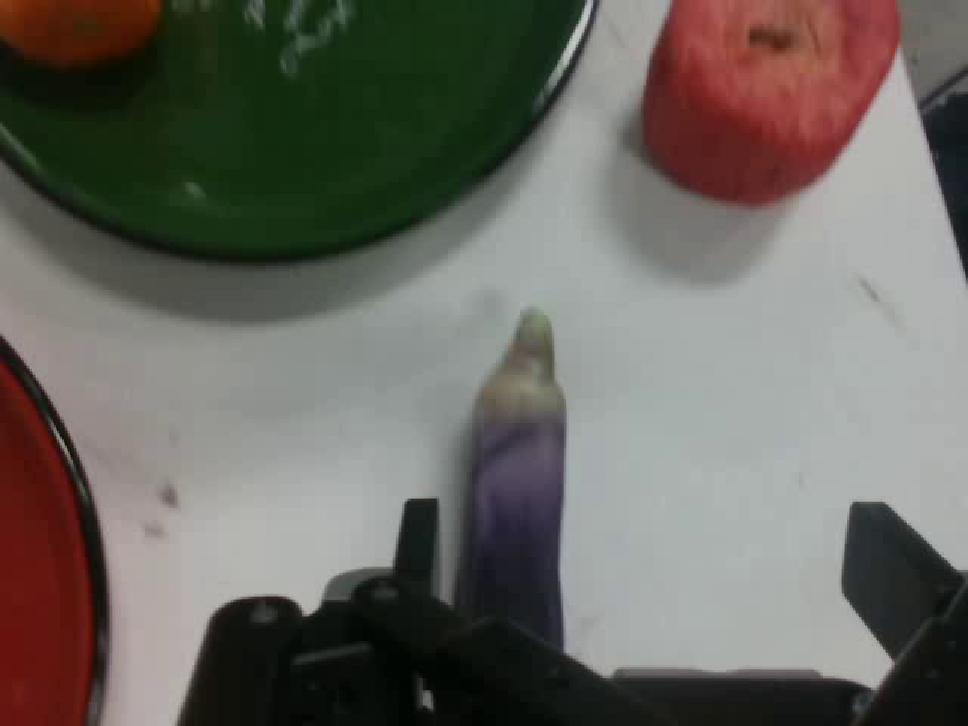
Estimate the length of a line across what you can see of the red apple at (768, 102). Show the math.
Real size ≈ 6.7 cm
Edge pixels: (643, 102), (870, 102)
Apparent size = 870 − 643 = 227 px
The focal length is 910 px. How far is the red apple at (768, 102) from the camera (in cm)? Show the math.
Distance = focal length × real size / apparent size = 910 × 6.7 / 227 = 26.9 cm
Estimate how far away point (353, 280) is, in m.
0.310
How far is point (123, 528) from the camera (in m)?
0.301
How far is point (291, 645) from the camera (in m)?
0.116
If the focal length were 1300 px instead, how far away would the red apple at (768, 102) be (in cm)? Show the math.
Distance = focal length × real size / apparent size = 1300 × 6.7 / 227 = 38.4 cm
